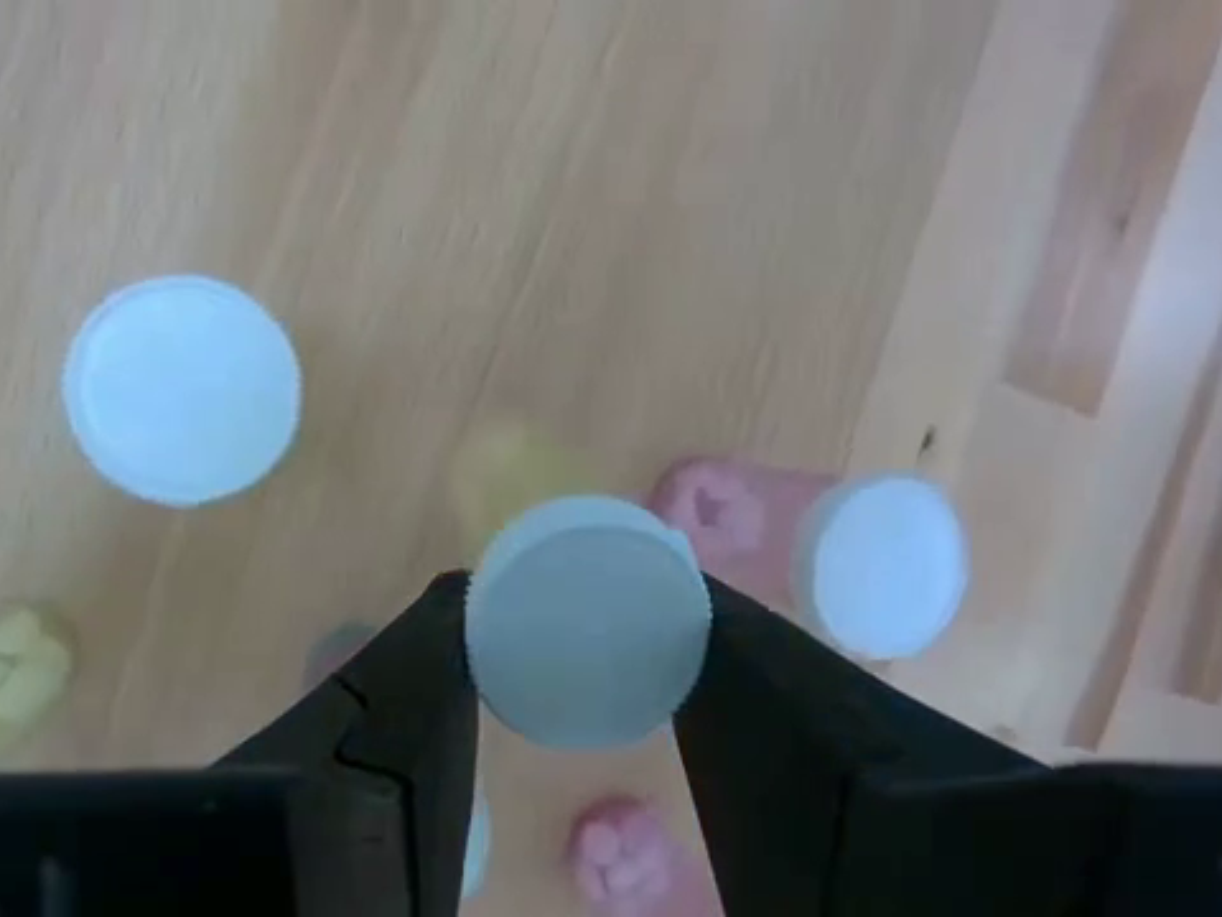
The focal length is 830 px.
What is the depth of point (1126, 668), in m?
0.266
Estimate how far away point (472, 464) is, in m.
0.166
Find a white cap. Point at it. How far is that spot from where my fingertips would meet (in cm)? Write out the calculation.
Where the fingertips would meet: pixel (568, 610), depth ≈ 11.0 cm
White cap: pixel (182, 365), depth ≈ 9.4 cm
Ahead = object depth − fingertip depth = 9.4 − 11.0 = -1.6 cm
Right of the fingertips ≈ -4.5 cm
Down from the fingertips ≈ -3.1 cm
Total distance = √(ahead² + right² + down²) = √((-1.6)² + (-4.5)² + (-3.1)²) = 5.7 cm
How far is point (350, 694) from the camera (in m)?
0.072
